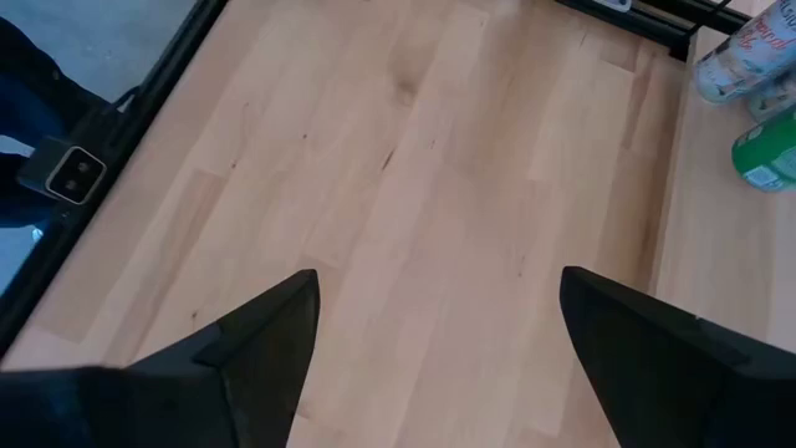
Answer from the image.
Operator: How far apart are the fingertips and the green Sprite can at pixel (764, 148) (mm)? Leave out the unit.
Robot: 449
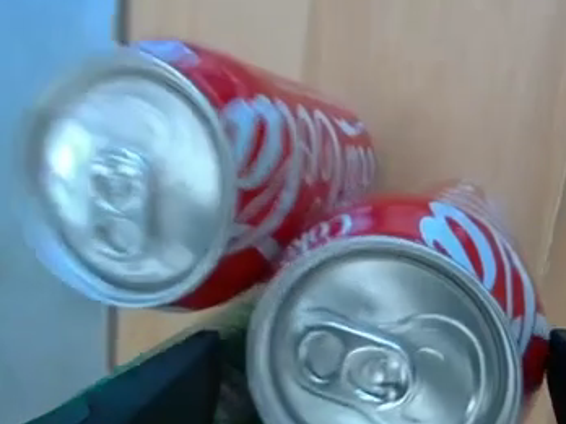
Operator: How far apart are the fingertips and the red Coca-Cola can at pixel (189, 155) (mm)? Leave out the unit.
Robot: 56
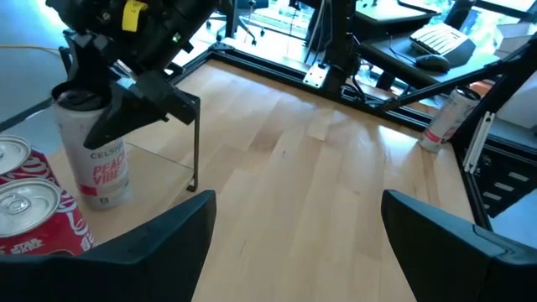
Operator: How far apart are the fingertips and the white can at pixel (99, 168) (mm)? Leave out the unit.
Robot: 279
